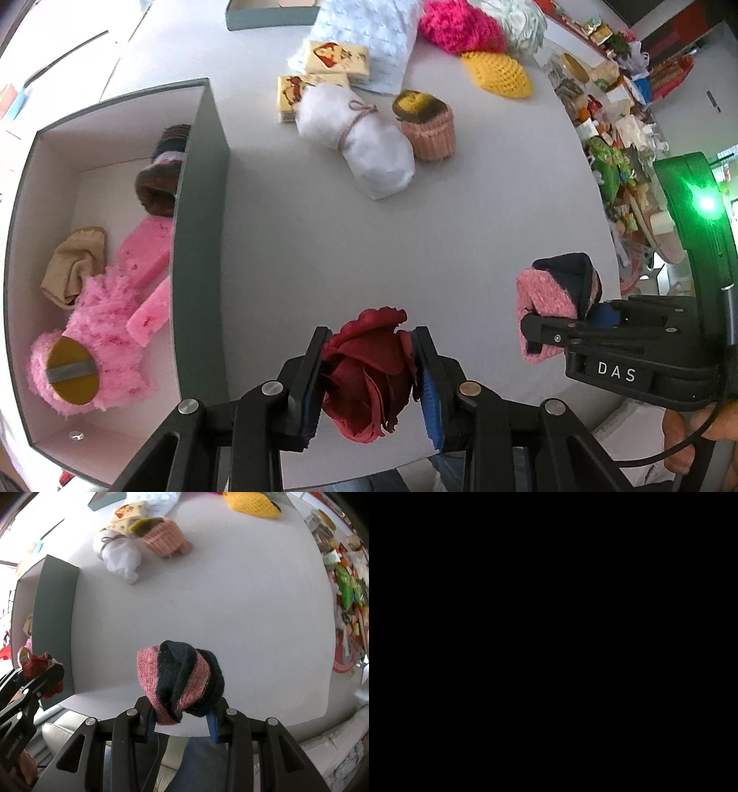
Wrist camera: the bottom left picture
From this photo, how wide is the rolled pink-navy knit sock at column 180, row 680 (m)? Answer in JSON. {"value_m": 0.047}
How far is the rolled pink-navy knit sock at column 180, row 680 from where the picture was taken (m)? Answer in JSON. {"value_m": 0.077}
